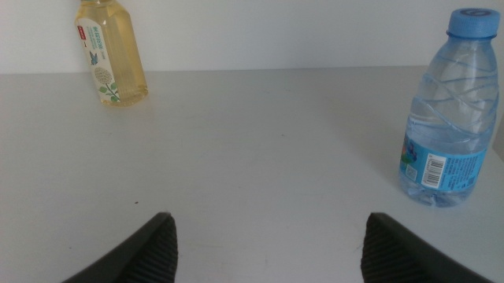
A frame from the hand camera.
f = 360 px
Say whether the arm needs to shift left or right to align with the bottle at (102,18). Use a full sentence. The bottle at (102,18) is positioned to the gripper's left.
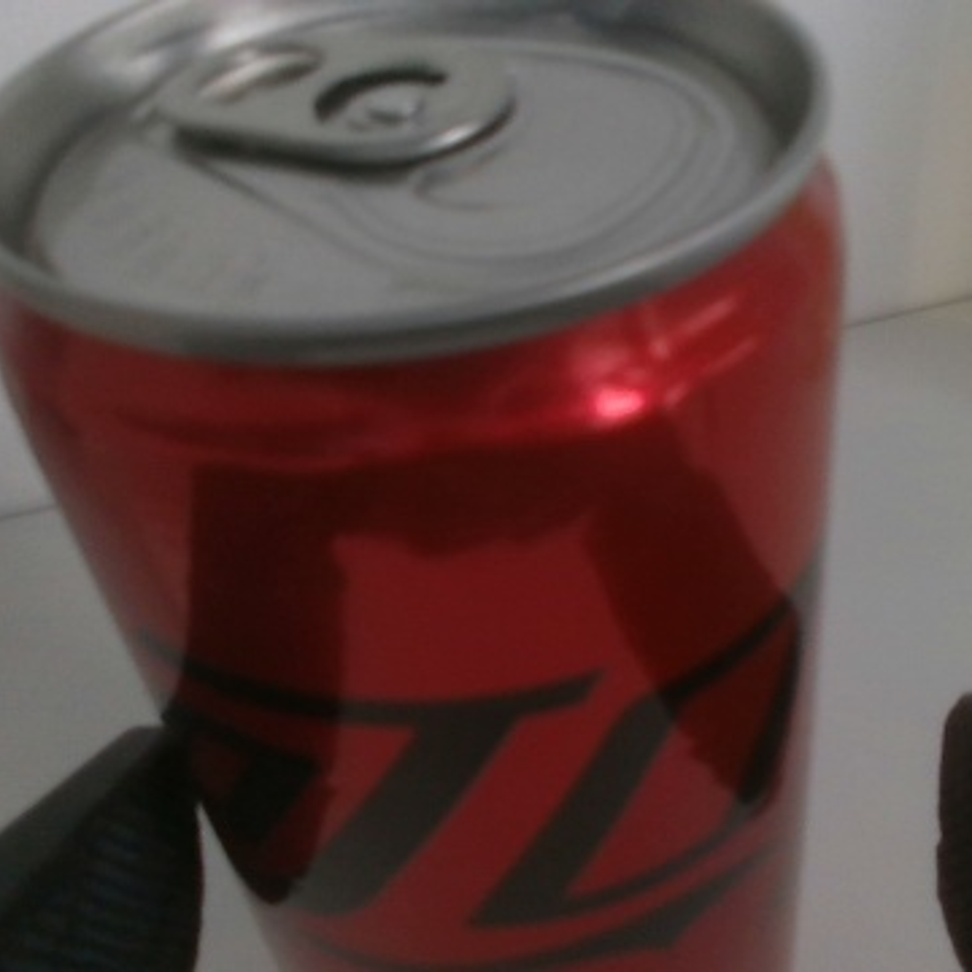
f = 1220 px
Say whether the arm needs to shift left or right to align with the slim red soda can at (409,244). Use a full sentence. The slim red soda can is positioned to the gripper's left.
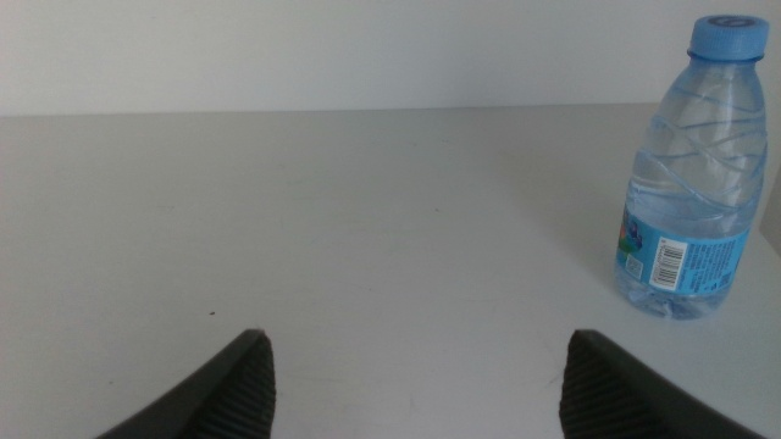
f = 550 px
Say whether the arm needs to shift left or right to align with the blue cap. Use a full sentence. The blue cap is positioned to the gripper's right.
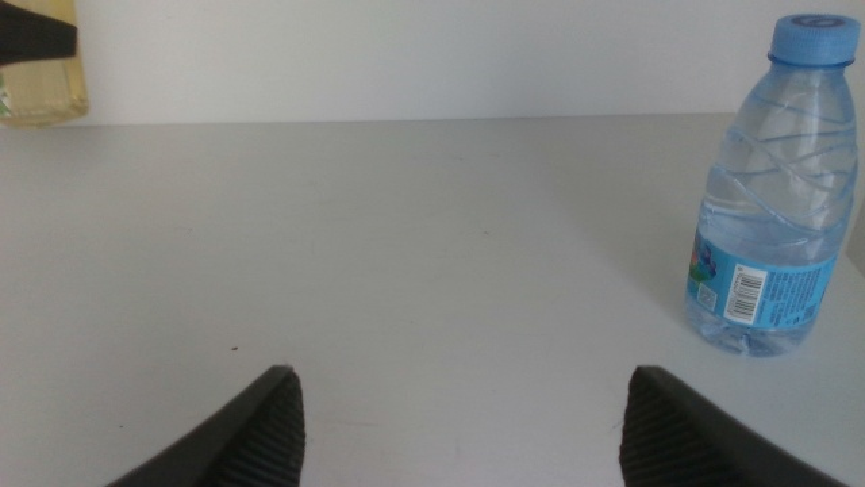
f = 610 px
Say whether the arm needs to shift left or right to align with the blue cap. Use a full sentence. The blue cap is positioned to the gripper's right.
